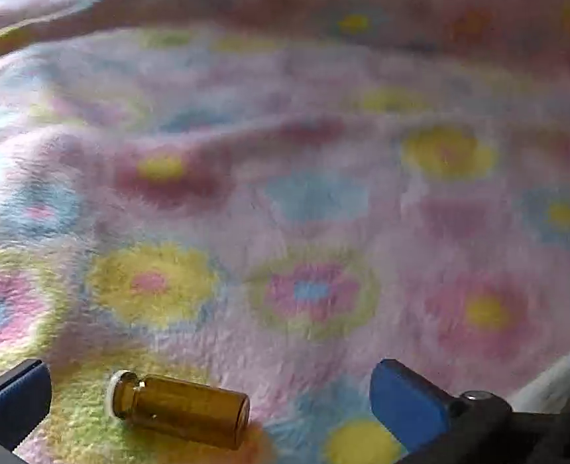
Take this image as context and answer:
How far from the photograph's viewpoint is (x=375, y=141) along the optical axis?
293mm

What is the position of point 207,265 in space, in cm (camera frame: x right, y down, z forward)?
(-3.6, 1.5, 22.8)

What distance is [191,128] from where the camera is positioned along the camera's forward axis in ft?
0.981

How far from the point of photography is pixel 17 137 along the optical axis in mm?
279

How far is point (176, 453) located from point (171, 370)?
36 millimetres

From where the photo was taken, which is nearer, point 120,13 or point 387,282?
point 387,282

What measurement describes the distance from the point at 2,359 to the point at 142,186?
0.117 metres

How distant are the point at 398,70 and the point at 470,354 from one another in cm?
26.6

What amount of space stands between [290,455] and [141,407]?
5.8 centimetres

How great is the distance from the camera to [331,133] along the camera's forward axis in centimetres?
29.7

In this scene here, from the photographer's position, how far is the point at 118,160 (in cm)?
26.4

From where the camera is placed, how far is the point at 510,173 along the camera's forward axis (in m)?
0.279

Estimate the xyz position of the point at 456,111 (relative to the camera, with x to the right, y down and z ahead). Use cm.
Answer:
(12.1, -8.3, 32.6)

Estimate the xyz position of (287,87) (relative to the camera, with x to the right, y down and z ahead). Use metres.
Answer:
(0.003, -0.101, 0.341)

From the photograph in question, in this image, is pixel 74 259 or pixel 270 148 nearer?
pixel 74 259

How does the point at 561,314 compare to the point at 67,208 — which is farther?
the point at 67,208

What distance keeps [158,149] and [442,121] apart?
0.181m

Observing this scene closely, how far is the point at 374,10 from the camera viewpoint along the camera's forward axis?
1.510 feet

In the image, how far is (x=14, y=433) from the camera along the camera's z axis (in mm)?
104

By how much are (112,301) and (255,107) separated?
0.541 ft

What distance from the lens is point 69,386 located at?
181 mm

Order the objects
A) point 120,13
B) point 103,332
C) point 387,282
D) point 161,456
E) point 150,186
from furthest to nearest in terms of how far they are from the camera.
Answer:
point 120,13
point 150,186
point 387,282
point 103,332
point 161,456

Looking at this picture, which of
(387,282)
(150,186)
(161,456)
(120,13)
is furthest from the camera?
(120,13)
